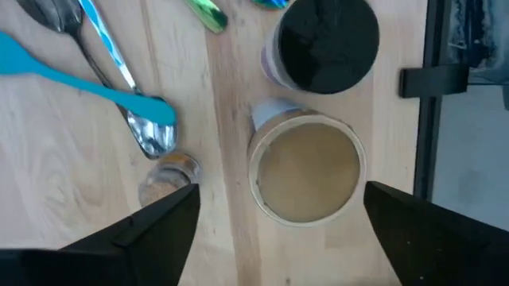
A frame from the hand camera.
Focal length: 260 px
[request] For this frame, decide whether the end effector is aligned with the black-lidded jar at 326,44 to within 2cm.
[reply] no
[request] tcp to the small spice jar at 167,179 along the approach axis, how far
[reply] Depth-wise, along the approach, the small spice jar at 167,179 lies in front of the fingers by 7cm.
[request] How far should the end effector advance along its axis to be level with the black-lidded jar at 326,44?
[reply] Measured along the approach axis, the fingertips are short of the black-lidded jar at 326,44 by 2cm.
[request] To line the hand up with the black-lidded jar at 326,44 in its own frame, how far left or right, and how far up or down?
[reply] The in-plane displacement from the gripper axis to the black-lidded jar at 326,44 amounts to 2cm to the right and 6cm up.
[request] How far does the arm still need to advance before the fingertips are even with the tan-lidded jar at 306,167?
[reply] Only counting the approach direction, the tan-lidded jar at 306,167 is forward of the fingertip plane by 2cm.
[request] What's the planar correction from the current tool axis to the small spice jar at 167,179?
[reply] The alignment correction needed for the small spice jar at 167,179 in the gripper's own frame is 7cm to the left and 3cm down.
